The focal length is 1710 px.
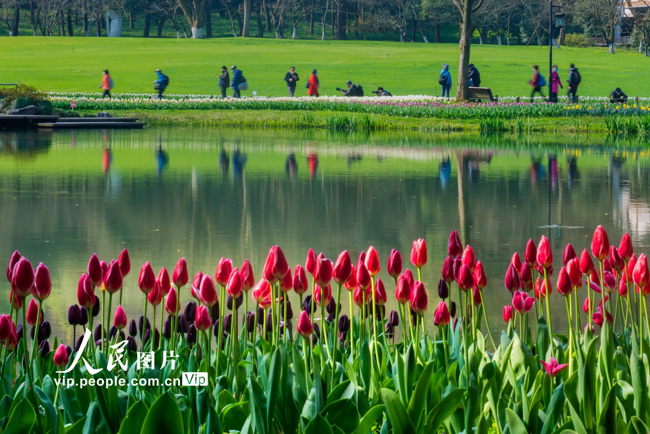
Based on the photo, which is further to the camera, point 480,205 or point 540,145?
point 540,145

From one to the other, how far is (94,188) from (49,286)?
791 inches

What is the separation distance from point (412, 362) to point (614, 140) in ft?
131

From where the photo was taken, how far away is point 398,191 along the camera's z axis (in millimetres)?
24891

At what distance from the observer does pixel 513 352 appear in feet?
19.1

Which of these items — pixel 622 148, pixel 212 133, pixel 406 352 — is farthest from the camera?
pixel 212 133

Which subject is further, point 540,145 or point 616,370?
point 540,145

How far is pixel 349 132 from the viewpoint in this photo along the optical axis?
54000 millimetres

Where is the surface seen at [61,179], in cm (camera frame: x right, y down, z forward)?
(-426, -61, 2770)

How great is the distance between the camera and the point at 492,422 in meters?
5.98

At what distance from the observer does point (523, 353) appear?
5.60m

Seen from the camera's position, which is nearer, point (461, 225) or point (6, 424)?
point (6, 424)

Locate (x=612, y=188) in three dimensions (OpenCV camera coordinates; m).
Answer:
(4.22, -0.42, 25.12)

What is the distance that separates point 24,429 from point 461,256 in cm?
302

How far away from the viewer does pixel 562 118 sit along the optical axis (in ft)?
171

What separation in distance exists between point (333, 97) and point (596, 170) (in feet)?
152

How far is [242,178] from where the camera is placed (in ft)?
92.5

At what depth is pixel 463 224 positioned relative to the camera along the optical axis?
19.1 m

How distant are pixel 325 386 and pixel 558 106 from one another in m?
48.1

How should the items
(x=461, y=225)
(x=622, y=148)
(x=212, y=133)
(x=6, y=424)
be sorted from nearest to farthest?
1. (x=6, y=424)
2. (x=461, y=225)
3. (x=622, y=148)
4. (x=212, y=133)

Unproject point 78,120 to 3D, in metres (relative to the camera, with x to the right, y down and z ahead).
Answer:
(-8.43, -3.28, 58.56)

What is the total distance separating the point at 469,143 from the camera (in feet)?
144

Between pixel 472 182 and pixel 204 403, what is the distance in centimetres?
2192
